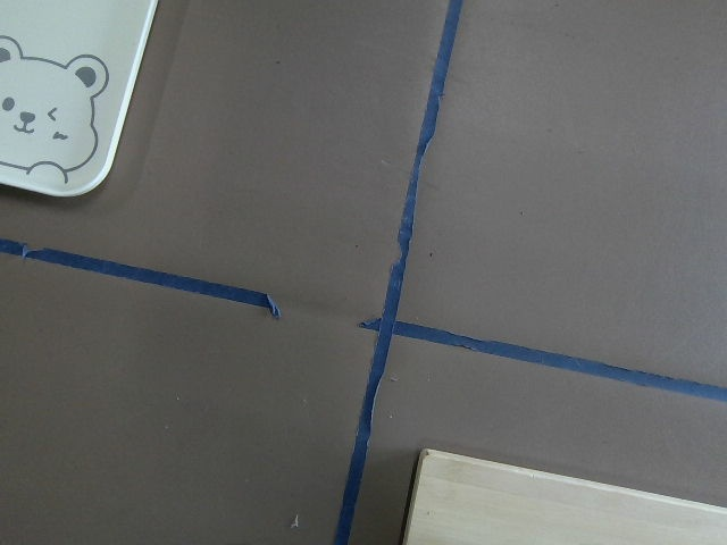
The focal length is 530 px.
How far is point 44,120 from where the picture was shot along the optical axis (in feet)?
1.291

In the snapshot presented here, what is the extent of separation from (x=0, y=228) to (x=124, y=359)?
0.135 metres

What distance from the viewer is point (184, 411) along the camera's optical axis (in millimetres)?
378

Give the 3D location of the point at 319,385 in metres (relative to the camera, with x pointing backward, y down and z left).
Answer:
(-0.380, 0.083, 0.033)

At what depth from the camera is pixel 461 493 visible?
1.181ft

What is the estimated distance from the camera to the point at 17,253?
15.20 inches

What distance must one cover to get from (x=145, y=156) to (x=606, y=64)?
0.355 m

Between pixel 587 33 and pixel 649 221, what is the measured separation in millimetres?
152

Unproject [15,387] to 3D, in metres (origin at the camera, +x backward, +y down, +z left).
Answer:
(-0.378, 0.085, 0.253)

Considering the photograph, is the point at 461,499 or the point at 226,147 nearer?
the point at 461,499

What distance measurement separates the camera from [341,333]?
38.3cm

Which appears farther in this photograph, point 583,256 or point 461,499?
point 583,256

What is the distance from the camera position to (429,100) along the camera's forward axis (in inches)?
15.66

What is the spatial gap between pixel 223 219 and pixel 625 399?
1.056 feet

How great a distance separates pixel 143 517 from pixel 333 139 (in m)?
0.306

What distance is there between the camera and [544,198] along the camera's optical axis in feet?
1.286

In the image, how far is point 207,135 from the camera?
0.394m

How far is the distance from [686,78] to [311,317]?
33.8 centimetres

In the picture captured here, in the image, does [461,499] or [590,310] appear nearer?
[461,499]

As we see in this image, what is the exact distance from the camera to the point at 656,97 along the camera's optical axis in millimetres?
399

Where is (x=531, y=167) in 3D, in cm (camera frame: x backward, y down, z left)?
(-39.4, -7.8, -12.5)
